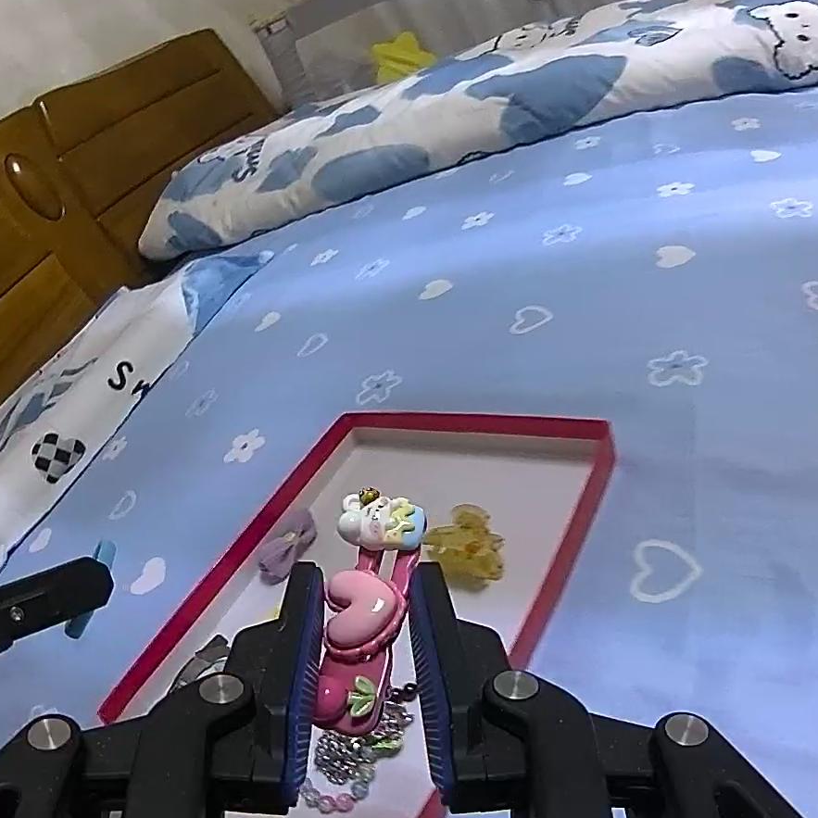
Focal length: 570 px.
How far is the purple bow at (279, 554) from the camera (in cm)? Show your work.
Physical size: about 5.4 cm
Opposite edges: (262, 578), (309, 512)
Size in pixels = sqrt((309 - 262)^2 + (578 - 512)^2) = 81 px
Depth = focal length * physical size / size in pixels = 570 * 5.4 / 81 = 38.0 cm
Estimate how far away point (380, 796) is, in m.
0.217
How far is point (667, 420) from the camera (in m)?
0.307
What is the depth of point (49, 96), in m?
1.030
